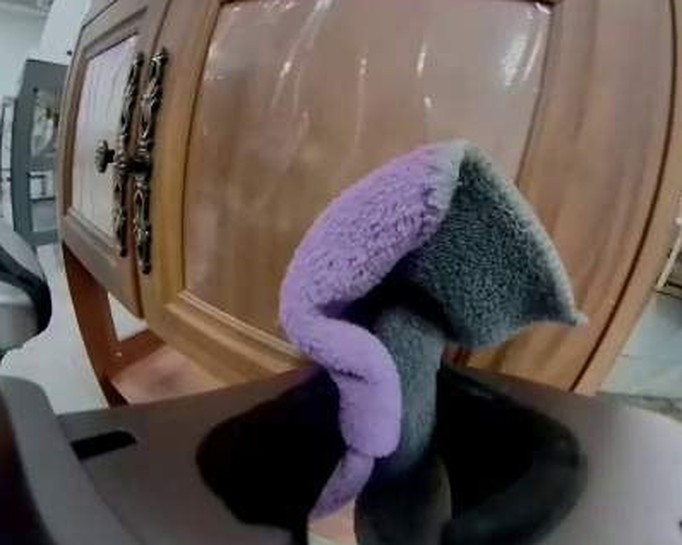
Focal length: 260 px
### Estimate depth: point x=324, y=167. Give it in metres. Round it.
The depth is 0.10 m.

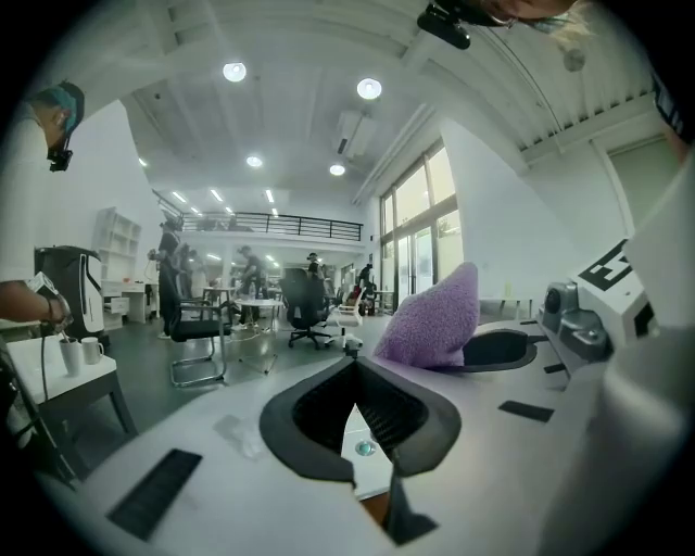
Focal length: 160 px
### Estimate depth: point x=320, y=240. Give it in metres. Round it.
The depth is 5.76 m.

